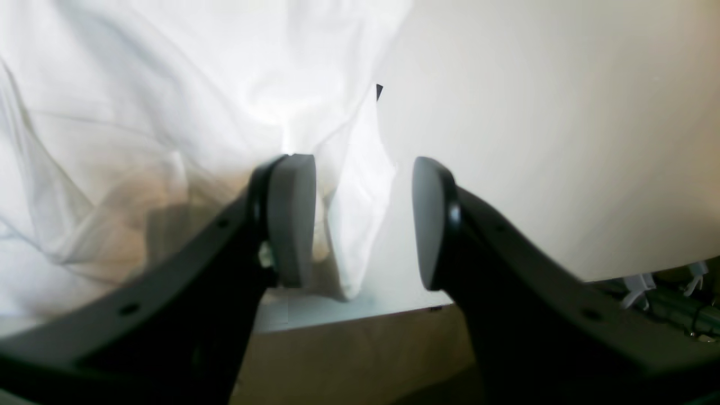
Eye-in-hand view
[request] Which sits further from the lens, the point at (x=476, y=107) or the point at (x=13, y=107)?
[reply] point at (x=476, y=107)
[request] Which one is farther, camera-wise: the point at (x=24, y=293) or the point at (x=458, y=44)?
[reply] point at (x=458, y=44)
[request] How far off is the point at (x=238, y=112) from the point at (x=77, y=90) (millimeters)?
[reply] 71
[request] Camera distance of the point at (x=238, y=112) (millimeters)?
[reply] 171
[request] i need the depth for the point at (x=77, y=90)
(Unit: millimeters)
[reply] 142
